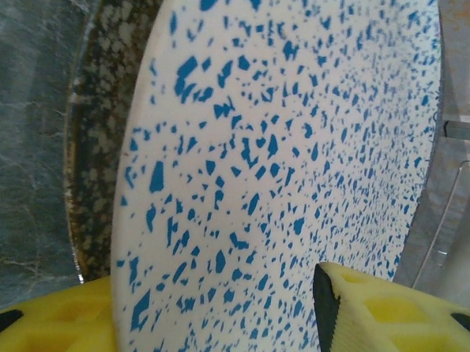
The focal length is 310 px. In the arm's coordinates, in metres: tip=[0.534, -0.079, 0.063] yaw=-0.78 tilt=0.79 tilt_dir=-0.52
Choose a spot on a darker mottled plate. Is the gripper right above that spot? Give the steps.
Darker mottled plate: pixel (95, 132)
Where the gripper would land: (222, 271)
Gap right in the picture ≈ -0.027 m
Gap up in the picture ≈ 0.046 m
Picture right, in the arm's axes = (cos(yaw), sin(yaw)) = (cos(-0.78), sin(-0.78)) = (0.711, -0.703)
Picture up, in the arm's axes = (-sin(yaw), cos(yaw)) = (0.703, 0.711)
Move = gap right × picture right + gap up × picture up = -0.027 × (0.711, -0.703) + 0.046 × (0.703, 0.711) = (0.013, 0.052) m
Target = tip + move = (0.534, -0.079) + (0.013, 0.052) = (0.547, -0.027) m
Length of the move = √(0.013² + 0.052²) = 0.054 m
Lined up (within 0.02 m)? 0.054 ≥ 0.02, so no
